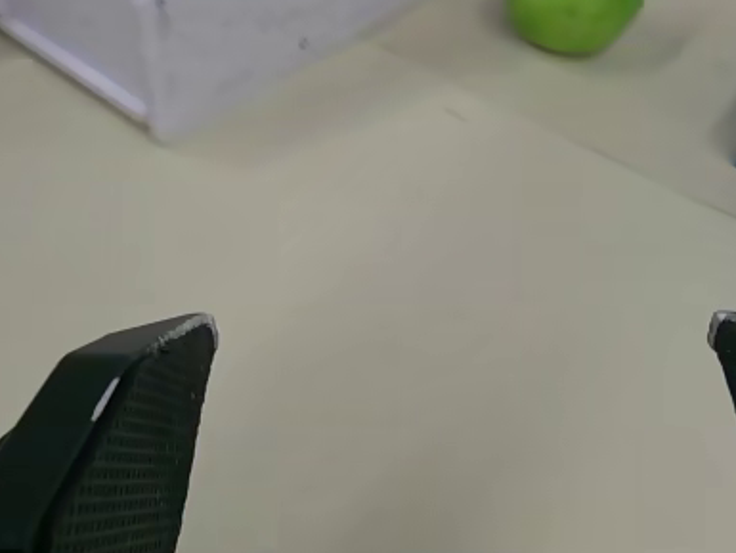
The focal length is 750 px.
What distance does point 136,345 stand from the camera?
3.10 inches

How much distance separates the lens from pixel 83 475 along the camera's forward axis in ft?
0.21

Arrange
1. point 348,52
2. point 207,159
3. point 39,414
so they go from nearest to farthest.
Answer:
point 39,414 → point 207,159 → point 348,52

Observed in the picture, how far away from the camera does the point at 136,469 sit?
7.5 cm

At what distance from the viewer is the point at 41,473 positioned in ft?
0.21

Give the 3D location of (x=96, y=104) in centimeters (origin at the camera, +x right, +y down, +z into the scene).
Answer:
(-11.7, -7.5, 33.1)

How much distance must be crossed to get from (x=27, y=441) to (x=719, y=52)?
1.335ft

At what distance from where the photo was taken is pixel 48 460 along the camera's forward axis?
6.4 centimetres

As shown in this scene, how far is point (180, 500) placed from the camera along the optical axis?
0.09 metres

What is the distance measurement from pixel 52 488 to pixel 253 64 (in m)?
0.29

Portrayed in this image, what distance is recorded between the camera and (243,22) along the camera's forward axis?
0.31 meters

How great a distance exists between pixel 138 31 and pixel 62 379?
234mm

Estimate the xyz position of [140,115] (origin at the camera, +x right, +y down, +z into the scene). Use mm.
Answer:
(-92, -65, 309)

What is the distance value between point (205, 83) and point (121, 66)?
0.112ft

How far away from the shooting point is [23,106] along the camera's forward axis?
32.6 cm

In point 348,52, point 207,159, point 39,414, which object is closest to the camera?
point 39,414

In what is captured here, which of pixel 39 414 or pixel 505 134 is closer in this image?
pixel 39 414

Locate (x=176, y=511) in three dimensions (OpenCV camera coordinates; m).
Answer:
(-0.022, 0.027, 0.087)

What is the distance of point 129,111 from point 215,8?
0.185ft

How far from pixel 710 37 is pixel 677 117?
82mm

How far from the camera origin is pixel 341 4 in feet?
1.17

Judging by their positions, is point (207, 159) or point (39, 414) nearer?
point (39, 414)

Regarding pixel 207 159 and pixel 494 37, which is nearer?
pixel 207 159
